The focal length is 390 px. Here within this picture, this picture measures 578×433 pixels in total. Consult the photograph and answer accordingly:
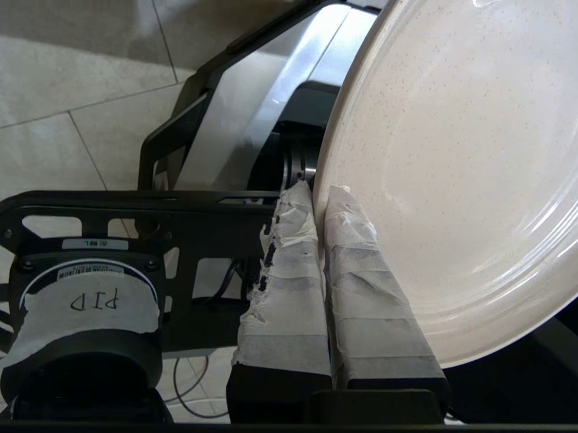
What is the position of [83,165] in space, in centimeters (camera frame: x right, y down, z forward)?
(-36.6, -9.2, 69.1)

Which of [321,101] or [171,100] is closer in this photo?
[321,101]

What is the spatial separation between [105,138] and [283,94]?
37.6cm

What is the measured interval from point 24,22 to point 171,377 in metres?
0.867

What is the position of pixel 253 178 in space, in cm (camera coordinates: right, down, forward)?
(-5.0, -5.4, 55.9)

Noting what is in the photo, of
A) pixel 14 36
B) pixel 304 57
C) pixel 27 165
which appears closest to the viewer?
pixel 304 57

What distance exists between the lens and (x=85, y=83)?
627 mm

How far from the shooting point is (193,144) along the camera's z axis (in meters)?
0.493

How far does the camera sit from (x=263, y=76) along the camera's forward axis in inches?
18.23

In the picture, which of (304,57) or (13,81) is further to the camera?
(13,81)

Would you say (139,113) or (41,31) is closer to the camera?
(41,31)

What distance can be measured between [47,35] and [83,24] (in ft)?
0.181

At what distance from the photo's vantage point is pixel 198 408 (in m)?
1.131

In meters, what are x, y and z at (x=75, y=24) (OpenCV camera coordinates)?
(-0.321, -0.289, 0.582)

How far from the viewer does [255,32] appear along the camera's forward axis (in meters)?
0.462

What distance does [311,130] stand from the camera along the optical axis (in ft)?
1.845

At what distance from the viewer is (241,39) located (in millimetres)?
463

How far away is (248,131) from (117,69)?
300 millimetres

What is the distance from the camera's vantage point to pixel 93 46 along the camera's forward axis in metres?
0.604

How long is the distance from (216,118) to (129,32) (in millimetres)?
268

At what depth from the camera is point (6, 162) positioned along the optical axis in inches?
25.53

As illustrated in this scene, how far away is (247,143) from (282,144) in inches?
4.08

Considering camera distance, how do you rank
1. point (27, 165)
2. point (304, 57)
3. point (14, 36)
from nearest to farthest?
point (304, 57), point (14, 36), point (27, 165)
